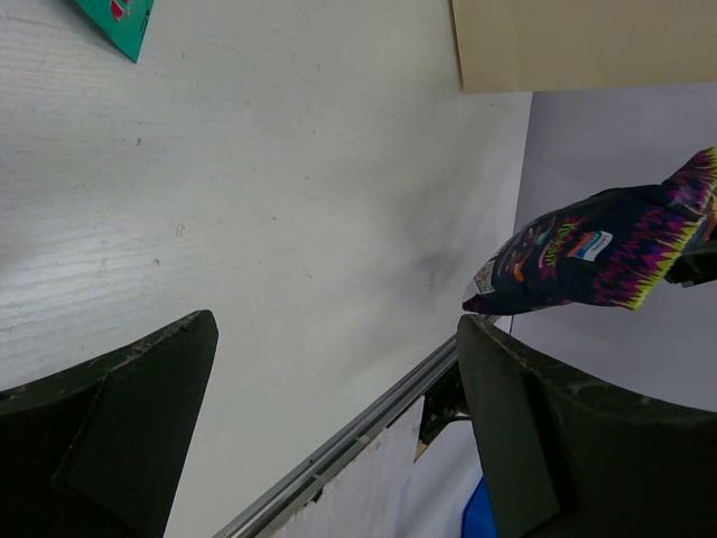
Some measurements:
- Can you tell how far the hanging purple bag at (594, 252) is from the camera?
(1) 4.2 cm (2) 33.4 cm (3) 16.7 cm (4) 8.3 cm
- 2
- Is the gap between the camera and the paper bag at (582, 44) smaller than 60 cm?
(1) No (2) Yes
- 2
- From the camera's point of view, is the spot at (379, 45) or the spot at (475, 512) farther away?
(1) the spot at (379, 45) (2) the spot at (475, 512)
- 2
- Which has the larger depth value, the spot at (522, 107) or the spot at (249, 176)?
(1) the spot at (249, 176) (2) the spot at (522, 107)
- 2
